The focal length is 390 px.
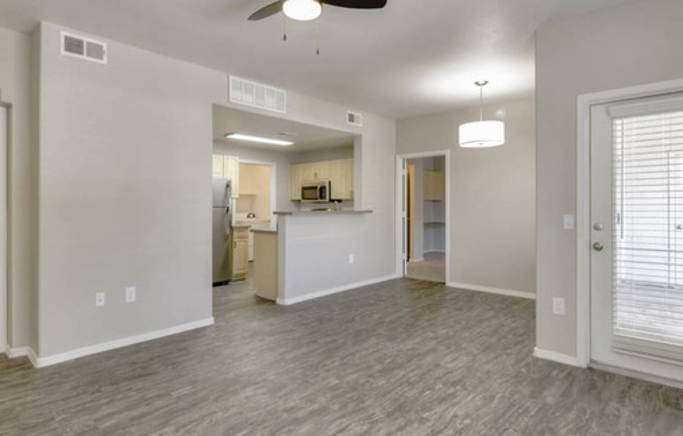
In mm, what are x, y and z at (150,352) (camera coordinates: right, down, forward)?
(-1639, 1159, 3409)

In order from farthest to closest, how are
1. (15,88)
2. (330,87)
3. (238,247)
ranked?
1. (238,247)
2. (330,87)
3. (15,88)

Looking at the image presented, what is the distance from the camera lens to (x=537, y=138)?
3.24 meters

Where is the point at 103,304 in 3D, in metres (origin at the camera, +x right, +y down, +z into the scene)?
(-2.08, 0.75, 3.47)

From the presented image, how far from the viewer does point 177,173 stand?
3928mm

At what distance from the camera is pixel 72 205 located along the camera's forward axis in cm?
329

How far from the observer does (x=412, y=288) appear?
19.6 ft

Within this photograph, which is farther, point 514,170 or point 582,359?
point 514,170

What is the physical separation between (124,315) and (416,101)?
14.3 feet

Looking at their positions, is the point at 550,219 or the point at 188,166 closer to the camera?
the point at 550,219

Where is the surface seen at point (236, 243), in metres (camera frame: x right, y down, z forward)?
(-1.79, 0.44, 6.77)

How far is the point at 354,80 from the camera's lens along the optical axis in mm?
4539

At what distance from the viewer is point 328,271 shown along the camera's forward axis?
5662mm

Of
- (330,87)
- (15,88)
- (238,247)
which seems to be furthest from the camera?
(238,247)

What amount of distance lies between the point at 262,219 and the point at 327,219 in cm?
341

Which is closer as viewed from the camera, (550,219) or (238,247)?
(550,219)

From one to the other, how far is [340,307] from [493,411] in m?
2.65

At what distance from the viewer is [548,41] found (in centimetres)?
316

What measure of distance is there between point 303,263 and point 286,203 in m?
3.34

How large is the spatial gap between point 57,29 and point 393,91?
11.3 feet

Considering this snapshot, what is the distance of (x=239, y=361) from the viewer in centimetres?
323

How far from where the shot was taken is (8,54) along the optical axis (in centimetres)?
325

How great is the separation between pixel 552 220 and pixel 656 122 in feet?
3.17
